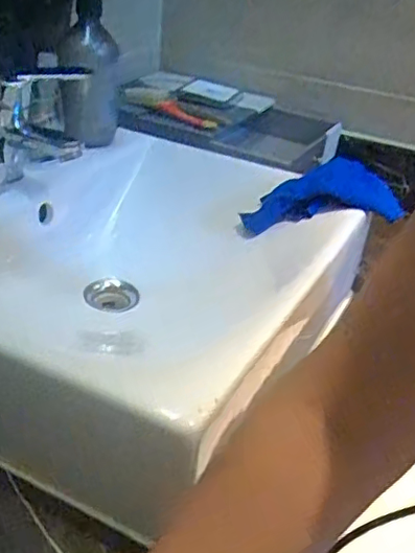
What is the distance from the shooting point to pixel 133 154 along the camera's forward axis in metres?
0.786

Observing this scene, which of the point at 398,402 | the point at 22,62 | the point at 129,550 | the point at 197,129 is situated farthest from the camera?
the point at 197,129

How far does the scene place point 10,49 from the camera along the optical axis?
28.44 inches

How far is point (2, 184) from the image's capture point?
0.638 meters

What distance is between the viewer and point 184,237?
74.1 cm

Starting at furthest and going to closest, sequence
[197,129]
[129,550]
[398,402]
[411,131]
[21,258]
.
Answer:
[411,131] > [197,129] > [21,258] > [129,550] > [398,402]

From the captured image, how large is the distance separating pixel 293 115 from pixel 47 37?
0.409m

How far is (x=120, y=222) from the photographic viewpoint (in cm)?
72.8

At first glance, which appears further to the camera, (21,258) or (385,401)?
(21,258)

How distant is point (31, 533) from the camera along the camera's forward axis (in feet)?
1.418

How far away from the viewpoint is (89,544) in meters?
0.426

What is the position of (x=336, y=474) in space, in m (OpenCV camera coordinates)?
(0.058, 0.089, 0.265)

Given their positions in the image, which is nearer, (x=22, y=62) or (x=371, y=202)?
(x=371, y=202)

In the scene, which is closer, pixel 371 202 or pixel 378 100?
pixel 371 202

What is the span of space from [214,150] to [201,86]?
0.227 m

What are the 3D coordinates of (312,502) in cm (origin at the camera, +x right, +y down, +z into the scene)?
(4.8, 10.3, 26.5)

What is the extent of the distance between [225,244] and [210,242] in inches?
0.72

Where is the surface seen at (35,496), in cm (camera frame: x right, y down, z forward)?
(-13.8, 17.6, 46.0)

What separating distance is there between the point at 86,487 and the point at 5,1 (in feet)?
1.606

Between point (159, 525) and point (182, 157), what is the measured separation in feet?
1.621

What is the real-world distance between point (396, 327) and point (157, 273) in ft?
1.568

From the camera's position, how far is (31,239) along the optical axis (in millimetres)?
650

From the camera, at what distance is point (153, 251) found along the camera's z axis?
0.728 metres
